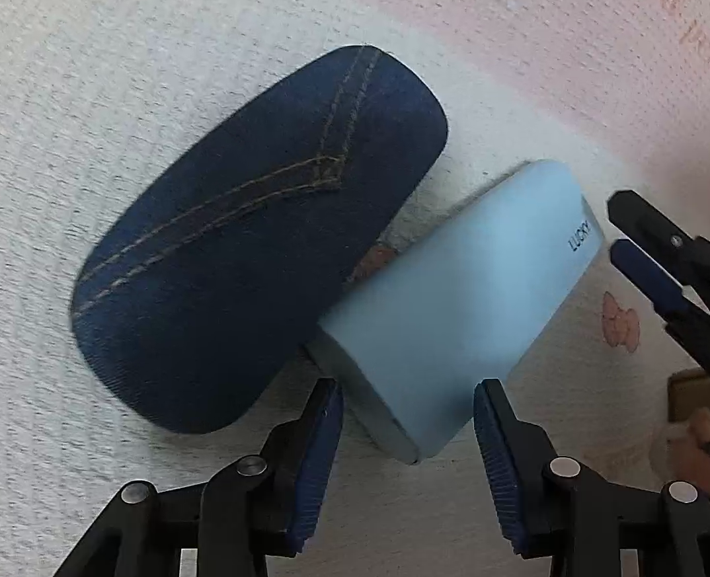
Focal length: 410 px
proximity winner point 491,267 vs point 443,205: point 491,267
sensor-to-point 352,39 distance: 0.172 m
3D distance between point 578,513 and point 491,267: 0.104 m
